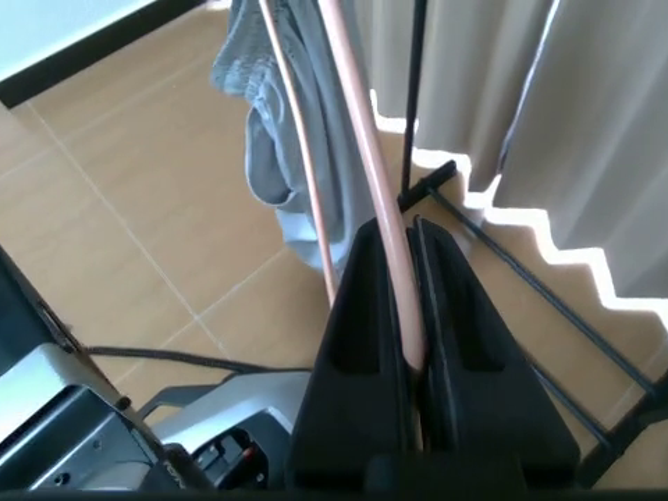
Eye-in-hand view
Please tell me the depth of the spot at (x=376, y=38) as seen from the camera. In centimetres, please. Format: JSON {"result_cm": 106.1}
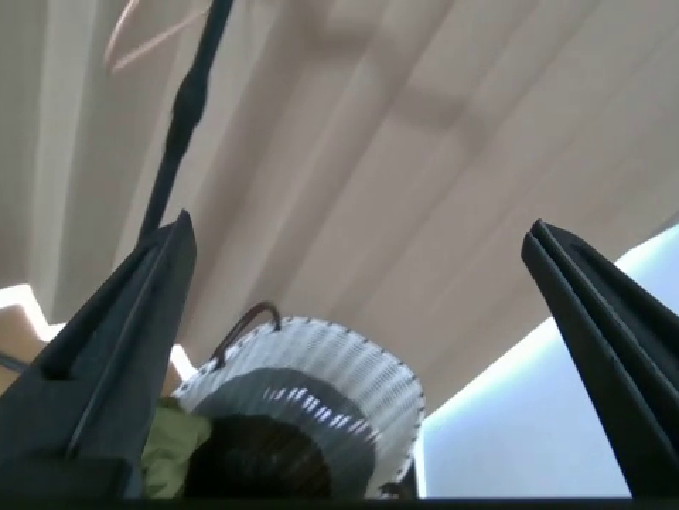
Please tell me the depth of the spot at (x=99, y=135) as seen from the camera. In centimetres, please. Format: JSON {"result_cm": 74.8}
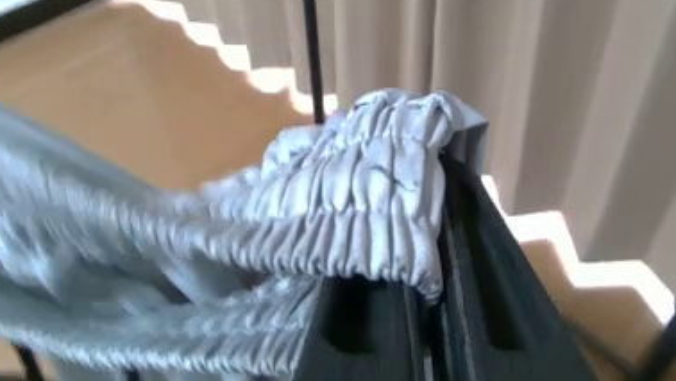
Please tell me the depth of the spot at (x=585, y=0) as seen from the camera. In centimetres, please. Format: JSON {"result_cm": 77.4}
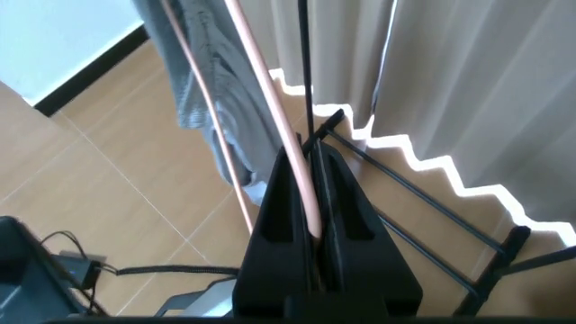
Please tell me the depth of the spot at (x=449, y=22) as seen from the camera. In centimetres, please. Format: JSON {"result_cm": 60.0}
